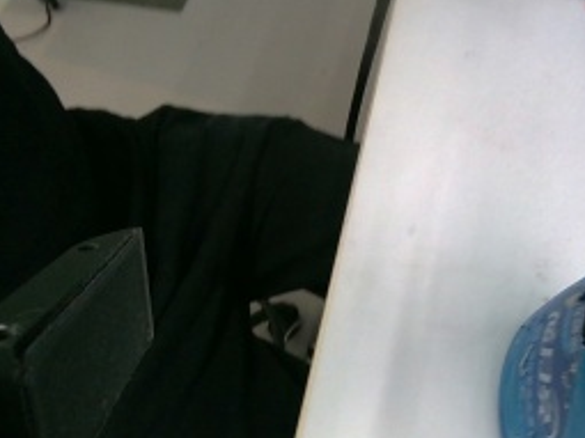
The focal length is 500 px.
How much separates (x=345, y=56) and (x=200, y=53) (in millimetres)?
374

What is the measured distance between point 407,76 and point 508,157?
9.4 cm

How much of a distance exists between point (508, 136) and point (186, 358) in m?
0.29

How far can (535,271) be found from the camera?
28.4cm

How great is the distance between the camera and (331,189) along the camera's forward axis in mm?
464

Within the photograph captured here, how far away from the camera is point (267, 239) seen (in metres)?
0.46

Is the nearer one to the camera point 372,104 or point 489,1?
point 372,104

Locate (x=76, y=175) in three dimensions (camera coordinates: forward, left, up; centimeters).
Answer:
(39.0, 16.4, 3.3)

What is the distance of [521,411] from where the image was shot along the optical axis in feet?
0.70

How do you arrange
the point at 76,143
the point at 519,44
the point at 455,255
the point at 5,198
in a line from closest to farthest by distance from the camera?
1. the point at 455,255
2. the point at 5,198
3. the point at 519,44
4. the point at 76,143

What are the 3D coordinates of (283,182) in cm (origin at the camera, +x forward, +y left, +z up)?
(46.3, 0.8, 3.4)

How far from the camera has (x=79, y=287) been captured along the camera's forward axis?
0.07m

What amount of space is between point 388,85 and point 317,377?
208 mm

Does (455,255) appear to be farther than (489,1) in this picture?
No

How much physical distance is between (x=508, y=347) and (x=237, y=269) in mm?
245

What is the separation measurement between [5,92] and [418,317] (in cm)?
30.1

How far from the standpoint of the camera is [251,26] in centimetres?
131.6

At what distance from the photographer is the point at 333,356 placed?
0.928ft

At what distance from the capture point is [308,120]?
3.823ft

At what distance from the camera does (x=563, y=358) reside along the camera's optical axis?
17.7cm

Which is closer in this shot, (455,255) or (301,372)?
(455,255)

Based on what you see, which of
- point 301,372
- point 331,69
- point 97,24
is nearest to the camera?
point 301,372

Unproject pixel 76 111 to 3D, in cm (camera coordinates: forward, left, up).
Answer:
(50.2, 21.1, 10.6)
